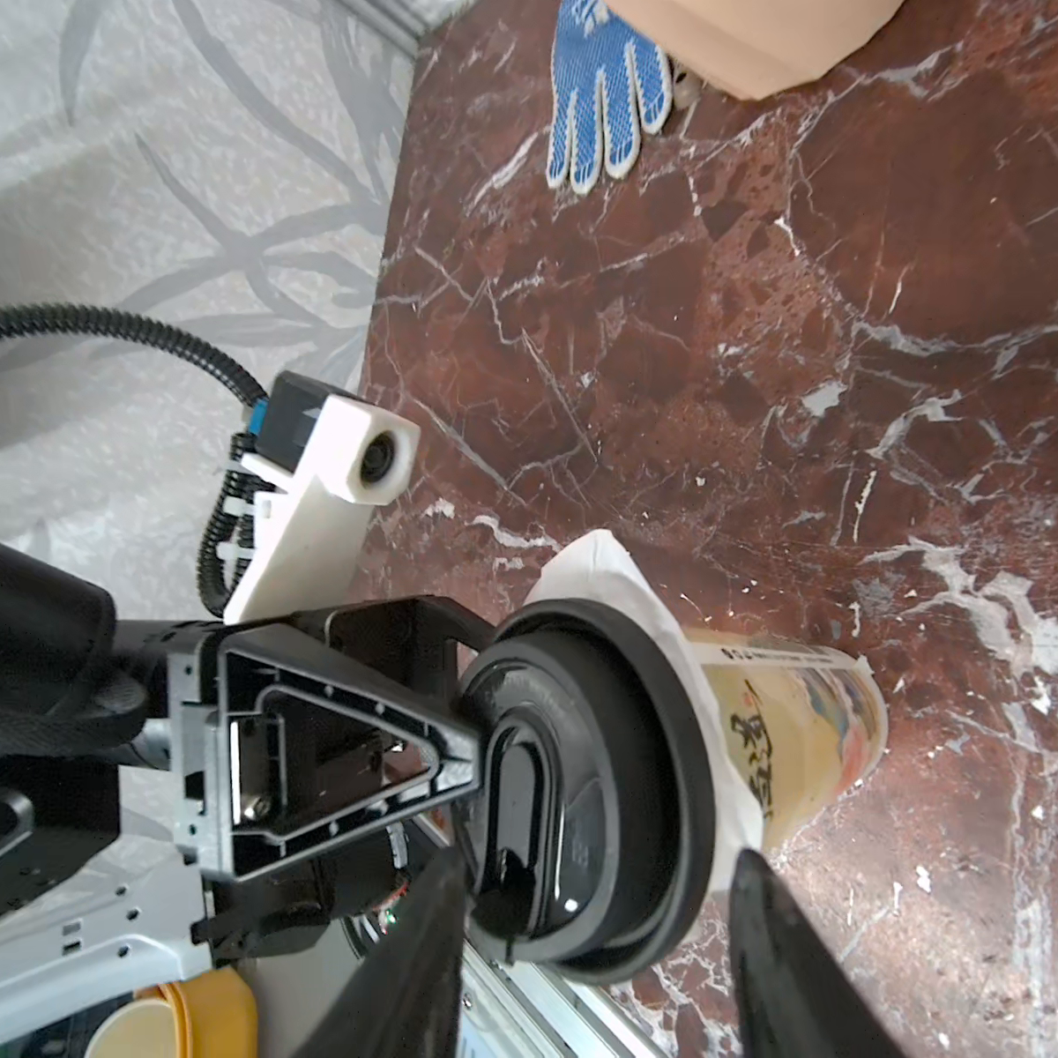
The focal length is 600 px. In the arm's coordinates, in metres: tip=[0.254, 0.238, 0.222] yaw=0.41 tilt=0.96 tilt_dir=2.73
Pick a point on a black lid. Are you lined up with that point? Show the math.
Black lid: pixel (588, 787)
Where the gripper would land, going straight down: (755, 812)
Gap right in the image ≈ -0.029 m
Gap up in the image ≈ 0.004 m
Image right, in the arm's axes = (cos(yaw), sin(yaw)) = (cos(0.41), sin(0.41)) = (0.917, 0.399)
Image up, in the arm's axes = (-sin(yaw), cos(yaw)) = (-0.399, 0.917)
Move = gap right · image right + gap up · image up = -0.029 · (0.917, 0.399) + 0.004 · (-0.399, 0.917) = (-0.028, -0.008) m
Goal = tip + move = (0.254, 0.238) + (-0.028, -0.008) = (0.226, 0.230) m
Length of the move = √((-0.028)² + (-0.008)²) = 0.029 m
Lined up (within 0.02 m)? 0.029 ≥ 0.02, so no
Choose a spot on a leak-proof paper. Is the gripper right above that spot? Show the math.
Leak-proof paper: pixel (588, 557)
Where the gripper would land, going straight down: (755, 812)
Gap right in the image ≈ -0.049 m
Gap up in the image ≈ 0.056 m
Image right, in the arm's axes = (cos(yaw), sin(yaw)) = (cos(0.41), sin(0.41)) = (0.917, 0.399)
Image up, in the arm's axes = (-sin(yaw), cos(yaw)) = (-0.399, 0.917)
Move = gap right · image right + gap up · image up = -0.049 · (0.917, 0.399) + 0.056 · (-0.399, 0.917) = (-0.067, 0.032) m
Goal = tip + move = (0.254, 0.238) + (-0.067, 0.032) = (0.187, 0.270) m
Length of the move = √((-0.067)² + 0.032²) = 0.074 m
Lined up (within 0.02 m)? 0.074 ≥ 0.02, so no
